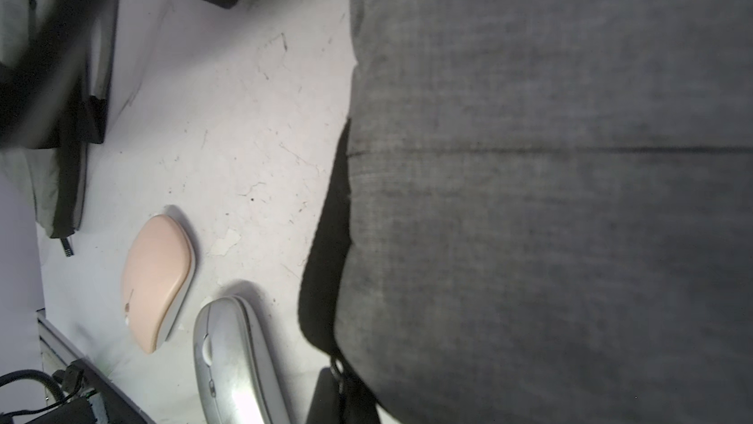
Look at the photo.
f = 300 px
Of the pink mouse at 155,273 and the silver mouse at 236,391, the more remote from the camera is the pink mouse.
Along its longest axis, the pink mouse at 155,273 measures 84 millimeters.
